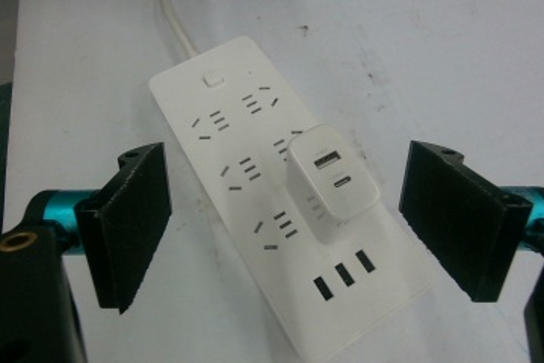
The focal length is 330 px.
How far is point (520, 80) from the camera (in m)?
0.262
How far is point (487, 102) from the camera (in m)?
0.255
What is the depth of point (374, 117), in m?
0.253
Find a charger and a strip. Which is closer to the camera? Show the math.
Charger: at (331, 182), depth ~ 14.8 cm
Strip: at (227, 136), depth ~ 21.6 cm
Depths: 14.8 < 21.6
Closer to the camera: charger
